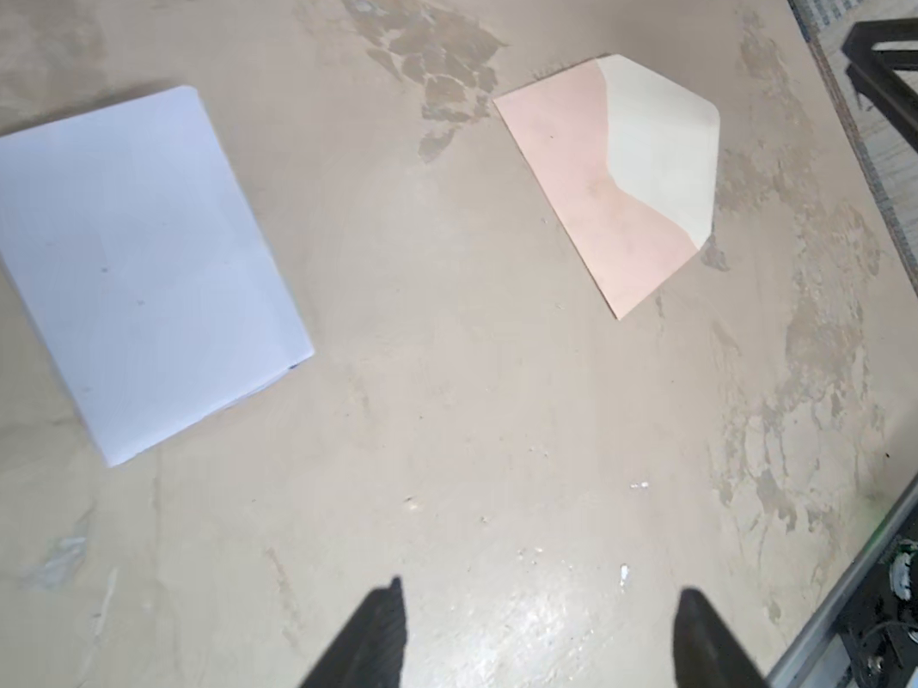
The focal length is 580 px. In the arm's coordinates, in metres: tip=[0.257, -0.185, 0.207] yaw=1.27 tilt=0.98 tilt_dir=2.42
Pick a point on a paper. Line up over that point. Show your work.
Paper: at (107, 197)
Where the gripper would land: (289, 582)
Gap right in the picture ≈ -0.096 m
Gap up in the picture ≈ 0.138 m
Picture right, in the arm's axes = (cos(yaw), sin(yaw)) = (cos(1.27), sin(1.27)) = (0.296, 0.955)
Picture up, in the arm's axes = (-sin(yaw), cos(yaw)) = (-0.955, 0.296)
Move = gap right × picture right + gap up × picture up = -0.096 × (0.296, 0.955) + 0.138 × (-0.955, 0.296) = (-0.160, -0.051) m
New position = tip + move = (0.257, -0.185) + (-0.160, -0.051) = (0.097, -0.236) m
Length of the move = √((-0.160)² + (-0.051)²) = 0.168 m
Already lined up (within 0.02 m)? 0.168 ≥ 0.02, so no
